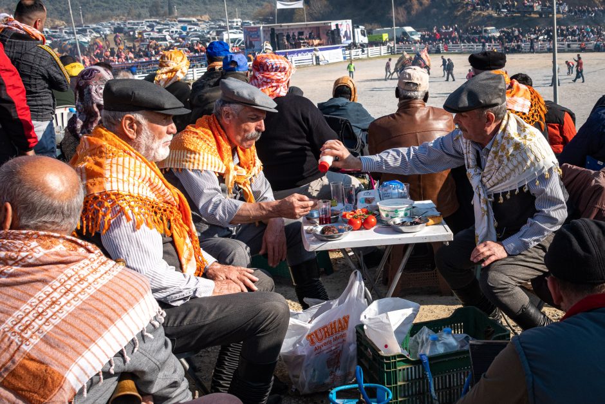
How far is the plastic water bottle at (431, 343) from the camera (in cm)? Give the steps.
Opposite edges: (432, 334), (432, 355)
Actual size ≈ 11.9 cm
Size in the image = 355 - 334 = 21 px
Focal length ≈ 580 px
Distance from the camera = focal length × actual size / size in the image = 580 × 11.9 / 21 = 328.7 cm
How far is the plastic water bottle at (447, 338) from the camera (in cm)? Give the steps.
Opposite edges: (444, 327), (451, 351)
Actual size ≈ 14.0 cm
Size in the image = √((451 - 444)² + (351 - 327)²) = 25 px
Distance from the camera = focal length × actual size / size in the image = 580 × 14.0 / 25 = 324.8 cm
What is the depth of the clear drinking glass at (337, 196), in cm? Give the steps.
Opposite edges: (336, 182), (338, 207)
Actual size ≈ 18.3 cm
Size in the image = √((338 - 336)² + (207 - 182)²) = 25 px
Distance from the camera = focal length × actual size / size in the image = 580 × 18.3 / 25 = 424.6 cm
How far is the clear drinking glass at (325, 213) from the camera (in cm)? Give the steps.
Opposite edges: (323, 199), (324, 224)
Actual size ≈ 16.1 cm
Size in the image = √((324 - 323)² + (224 - 199)²) = 25 px
Distance from the camera = focal length × actual size / size in the image = 580 × 16.1 / 25 = 373.5 cm
